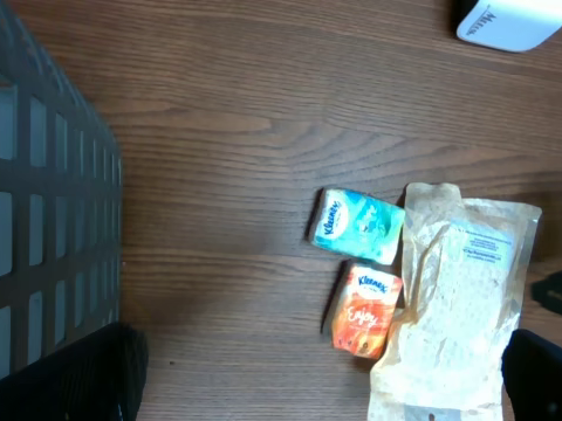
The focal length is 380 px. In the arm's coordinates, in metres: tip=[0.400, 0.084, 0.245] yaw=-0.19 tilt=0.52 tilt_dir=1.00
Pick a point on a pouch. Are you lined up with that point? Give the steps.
Pouch: pixel (454, 305)
Where the gripper would land: (262, 254)
Error right in the image ≈ 0.167 m
Error up in the image ≈ -0.044 m
Image right, in the arm's axes = (cos(yaw), sin(yaw)) = (cos(-0.19), sin(-0.19)) = (0.982, -0.189)
Image up, in the arm's axes = (-sin(yaw), cos(yaw)) = (0.189, 0.982)
Move = error right * image right + error up * image up = 0.167 * (0.982, -0.189) + (-0.044) * (0.189, 0.982) = (0.156, -0.075) m
New position = tip + move = (0.400, 0.084) + (0.156, -0.075) = (0.556, 0.009) m
Length of the move = sqrt(0.156^2 + (-0.075)^2) = 0.173 m
Lined up (within 0.02 m)? 0.173 >= 0.02, so no
